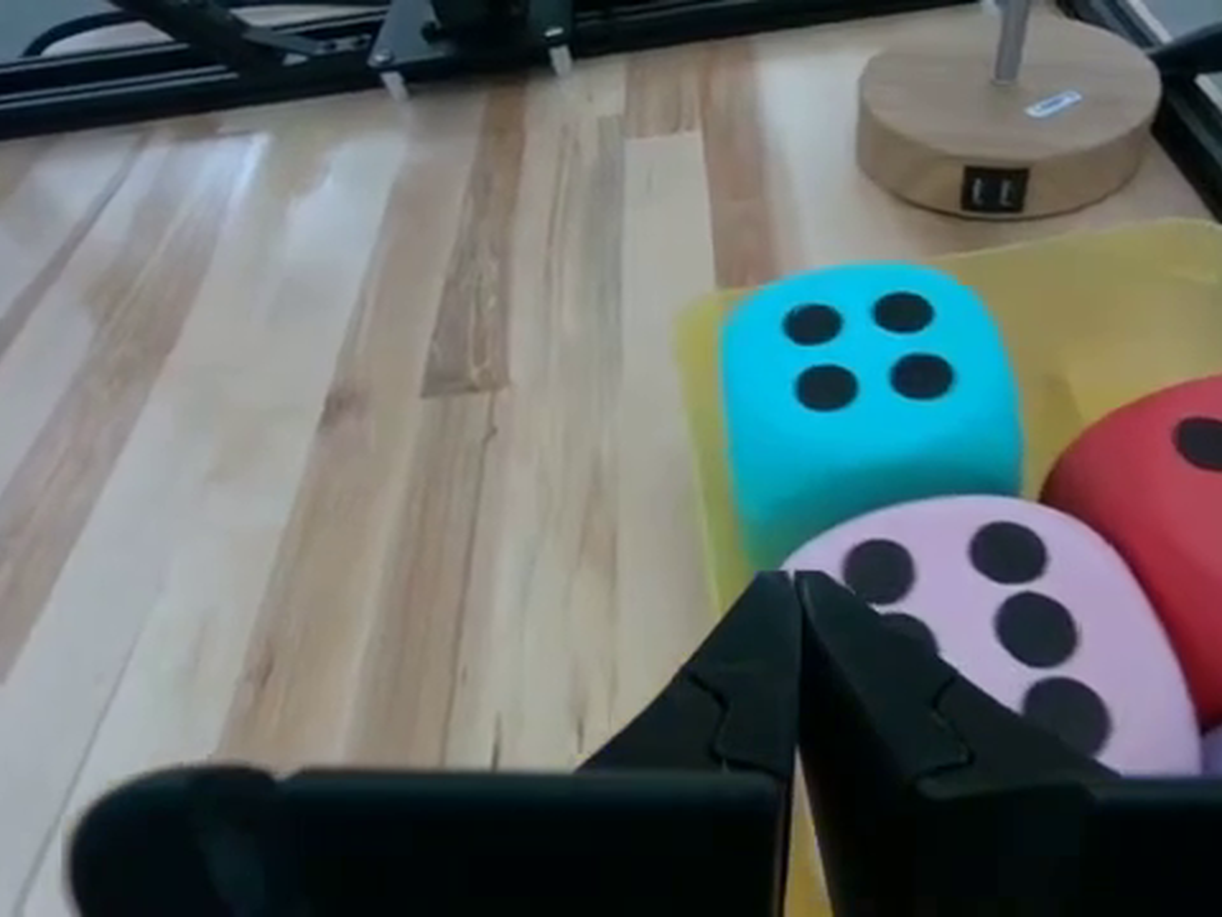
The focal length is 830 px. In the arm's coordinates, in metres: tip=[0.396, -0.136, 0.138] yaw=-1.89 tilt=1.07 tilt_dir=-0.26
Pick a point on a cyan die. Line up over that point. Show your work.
Cyan die: pixel (861, 355)
Going straight down, the gripper lands at: (810, 886)
Error right in the image: about 0.023 m
Error up in the image: about 0.113 m
Image right, in the arm's axes = (cos(yaw), sin(yaw)) = (cos(-1.89), sin(-1.89)) = (-0.314, -0.949)
Image up, in the arm's axes = (-sin(yaw), cos(yaw)) = (0.949, -0.314)
Move = error right * image right + error up * image up = 0.023 * (-0.314, -0.949) + 0.113 * (0.949, -0.314) = (0.100, -0.057) m
Target = tip + move = (0.396, -0.136) + (0.100, -0.057) = (0.496, -0.193) m
Distance to move = sqrt(0.100^2 + (-0.057)^2) = 0.115 m
Already lined up (within 0.02 m)? 0.115 >= 0.02, so no
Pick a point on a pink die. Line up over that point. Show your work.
Pink die: pixel (994, 576)
Going straight down, the gripper lands at: (810, 886)
Error right in the image: about 0.045 m
Error up in the image: about 0.043 m
Image right, in the arm's axes = (cos(yaw), sin(yaw)) = (cos(-1.89), sin(-1.89)) = (-0.314, -0.949)
Image up, in the arm's axes = (-sin(yaw), cos(yaw)) = (0.949, -0.314)
Move = error right * image right + error up * image up = 0.045 * (-0.314, -0.949) + 0.043 * (0.949, -0.314) = (0.027, -0.056) m
Target = tip + move = (0.396, -0.136) + (0.027, -0.056) = (0.423, -0.192) m
Distance to move = sqrt(0.027^2 + (-0.056)^2) = 0.062 m
Already lined up (within 0.02 m)? 0.062 >= 0.02, so no
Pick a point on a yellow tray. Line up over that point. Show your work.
Yellow tray: pixel (1146, 306)
Going straight down, the gripper lands at: (810, 886)
Error right in the image: about 0.153 m
Error up in the image: about 0.214 m
Image right, in the arm's axes = (cos(yaw), sin(yaw)) = (cos(-1.89), sin(-1.89)) = (-0.314, -0.949)
Image up, in the arm's axes = (-sin(yaw), cos(yaw)) = (0.949, -0.314)
Move = error right * image right + error up * image up = 0.153 * (-0.314, -0.949) + 0.214 * (0.949, -0.314) = (0.155, -0.212) m
Target = tip + move = (0.396, -0.136) + (0.155, -0.212) = (0.551, -0.348) m
Distance to move = sqrt(0.155^2 + (-0.212)^2) = 0.263 m
Already lined up (within 0.02 m)? 0.263 >= 0.02, so no
